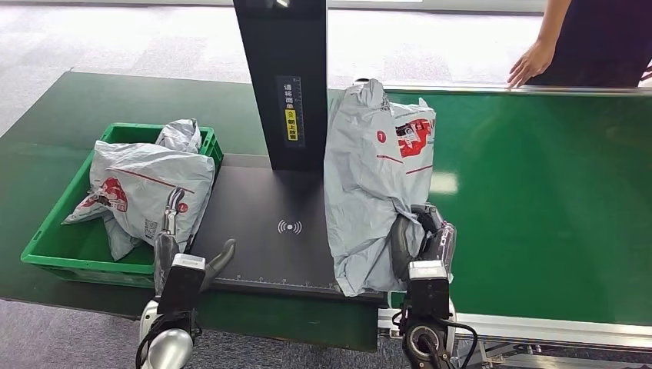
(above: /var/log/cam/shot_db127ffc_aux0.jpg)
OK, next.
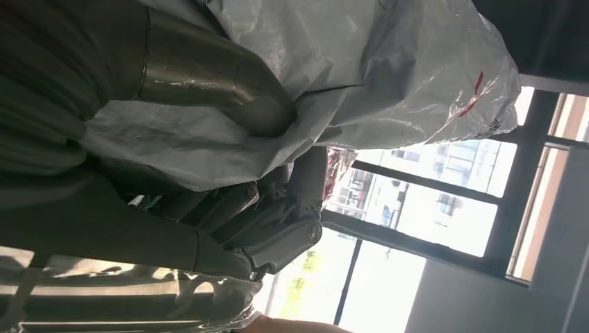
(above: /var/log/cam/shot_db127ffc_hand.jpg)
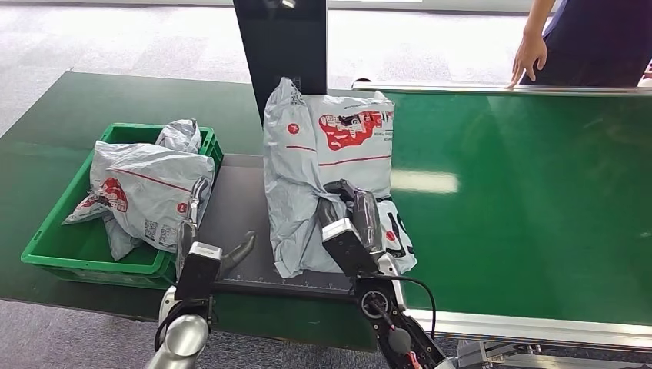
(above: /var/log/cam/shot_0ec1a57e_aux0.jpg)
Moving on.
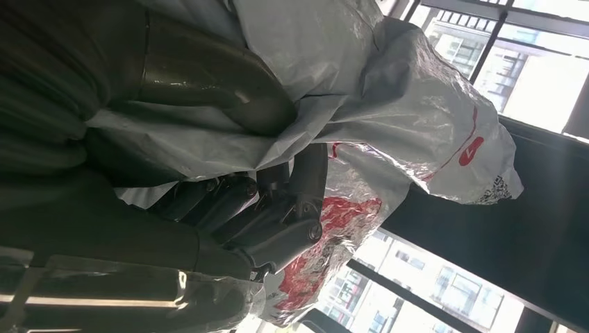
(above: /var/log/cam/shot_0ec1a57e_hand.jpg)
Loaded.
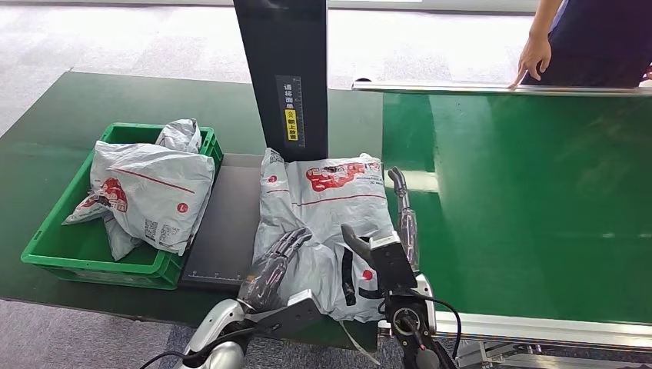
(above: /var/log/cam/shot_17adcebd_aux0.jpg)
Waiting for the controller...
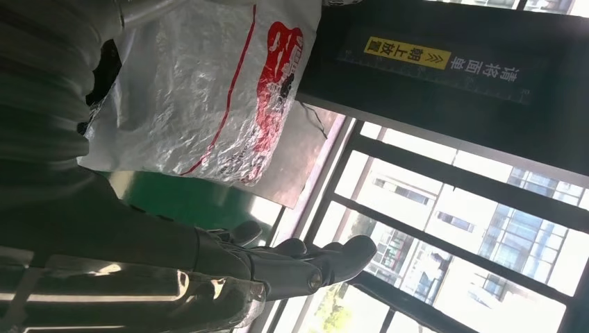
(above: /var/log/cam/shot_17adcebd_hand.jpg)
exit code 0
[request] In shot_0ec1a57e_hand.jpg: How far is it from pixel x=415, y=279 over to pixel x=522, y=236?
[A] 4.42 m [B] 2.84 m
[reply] B
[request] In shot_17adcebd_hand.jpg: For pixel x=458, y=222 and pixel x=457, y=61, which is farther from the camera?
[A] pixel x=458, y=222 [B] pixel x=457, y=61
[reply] A
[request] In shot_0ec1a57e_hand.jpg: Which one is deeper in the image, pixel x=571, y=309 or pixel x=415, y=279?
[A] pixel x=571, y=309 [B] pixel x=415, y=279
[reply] B
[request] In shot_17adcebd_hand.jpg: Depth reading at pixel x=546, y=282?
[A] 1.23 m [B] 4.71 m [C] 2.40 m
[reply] C
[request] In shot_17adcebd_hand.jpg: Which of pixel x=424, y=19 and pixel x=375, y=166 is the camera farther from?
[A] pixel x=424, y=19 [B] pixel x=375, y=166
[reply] B
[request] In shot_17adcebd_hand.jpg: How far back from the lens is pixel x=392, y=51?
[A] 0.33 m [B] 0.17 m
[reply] A
